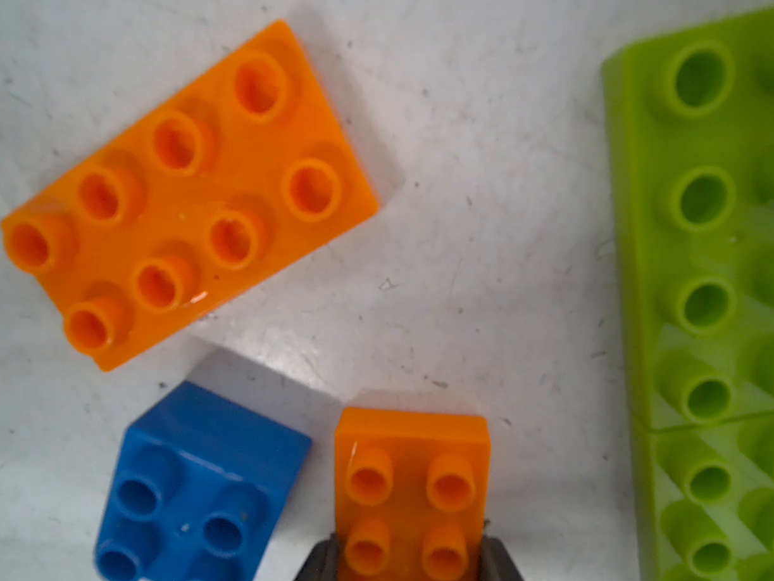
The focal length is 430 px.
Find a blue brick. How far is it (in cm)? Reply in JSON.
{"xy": [207, 460], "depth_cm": 8.0}
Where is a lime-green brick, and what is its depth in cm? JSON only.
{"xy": [723, 95], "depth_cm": 6.2}
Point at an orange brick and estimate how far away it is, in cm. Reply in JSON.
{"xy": [229, 183], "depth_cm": 7.3}
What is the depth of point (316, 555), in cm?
8.3
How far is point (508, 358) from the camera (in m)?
0.089
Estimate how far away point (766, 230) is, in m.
0.071
